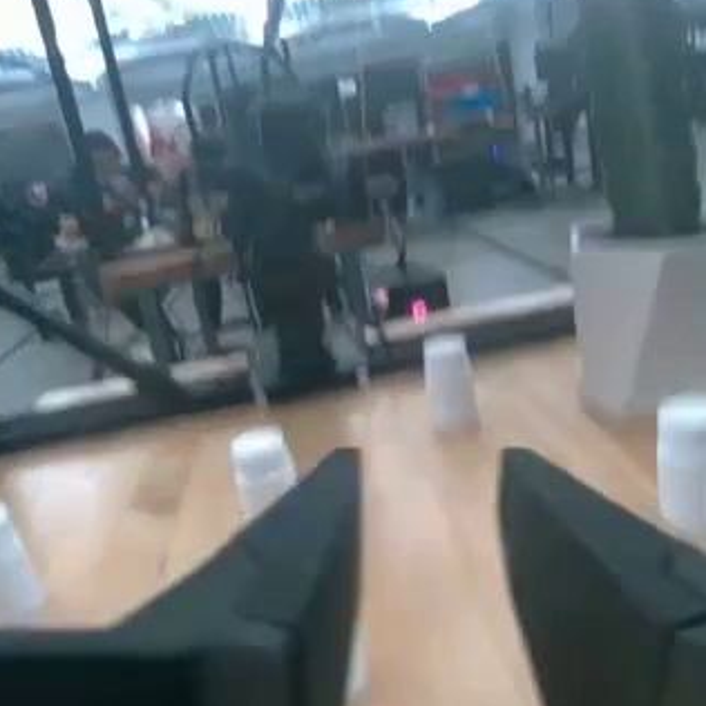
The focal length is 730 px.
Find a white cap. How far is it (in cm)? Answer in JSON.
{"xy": [260, 447], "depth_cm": 47.4}
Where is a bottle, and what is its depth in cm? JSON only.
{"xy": [691, 414], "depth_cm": 41.1}
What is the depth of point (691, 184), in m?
0.532
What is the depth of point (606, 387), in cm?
59.0
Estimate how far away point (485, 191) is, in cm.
443.9
